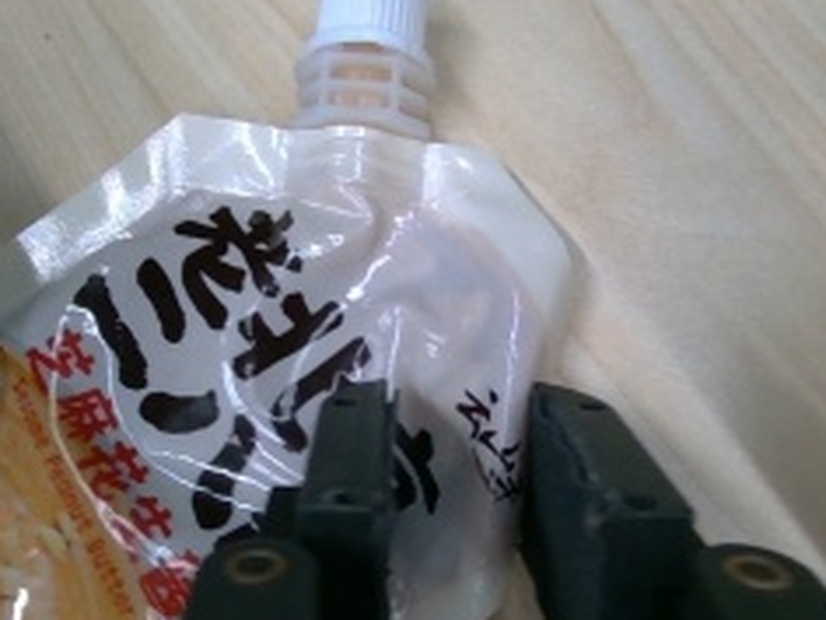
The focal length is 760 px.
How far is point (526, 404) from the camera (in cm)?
9.8
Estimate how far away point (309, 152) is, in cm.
11.9
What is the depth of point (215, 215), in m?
0.119
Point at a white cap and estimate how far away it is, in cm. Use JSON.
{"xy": [372, 12], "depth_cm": 11.5}
